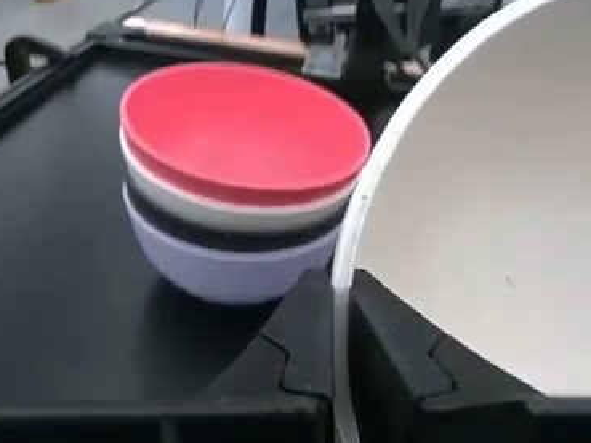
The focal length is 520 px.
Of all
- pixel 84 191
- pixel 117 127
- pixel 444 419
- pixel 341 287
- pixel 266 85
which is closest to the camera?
pixel 444 419

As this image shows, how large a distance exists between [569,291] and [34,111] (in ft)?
1.81

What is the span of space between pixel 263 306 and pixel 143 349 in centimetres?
8.6

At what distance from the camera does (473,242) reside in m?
0.14

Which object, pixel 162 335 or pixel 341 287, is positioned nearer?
pixel 341 287

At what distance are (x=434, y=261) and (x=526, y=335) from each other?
36mm

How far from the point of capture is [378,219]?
0.383ft

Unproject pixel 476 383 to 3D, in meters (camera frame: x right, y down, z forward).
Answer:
(0.021, 0.019, 0.062)

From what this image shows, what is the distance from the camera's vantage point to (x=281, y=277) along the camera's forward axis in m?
0.31

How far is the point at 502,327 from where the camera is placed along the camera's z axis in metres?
0.14

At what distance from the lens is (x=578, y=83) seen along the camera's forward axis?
12.7 centimetres

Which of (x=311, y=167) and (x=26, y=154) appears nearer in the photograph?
(x=311, y=167)

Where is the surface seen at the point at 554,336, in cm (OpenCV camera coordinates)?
(7.1, 3.1, 14.3)

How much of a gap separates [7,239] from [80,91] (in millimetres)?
264

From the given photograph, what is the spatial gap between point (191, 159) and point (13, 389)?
0.568 feet

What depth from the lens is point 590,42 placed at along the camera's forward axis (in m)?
0.12

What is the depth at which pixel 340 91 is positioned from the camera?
0.66 meters

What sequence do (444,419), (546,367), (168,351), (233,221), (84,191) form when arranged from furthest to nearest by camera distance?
(84,191) > (168,351) > (233,221) > (546,367) > (444,419)

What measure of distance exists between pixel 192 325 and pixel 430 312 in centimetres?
24.0

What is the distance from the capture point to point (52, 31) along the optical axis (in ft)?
9.75

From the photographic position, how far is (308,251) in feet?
1.00

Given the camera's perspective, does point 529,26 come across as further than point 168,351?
No

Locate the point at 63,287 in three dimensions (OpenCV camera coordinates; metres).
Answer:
(-0.160, 0.045, 0.355)
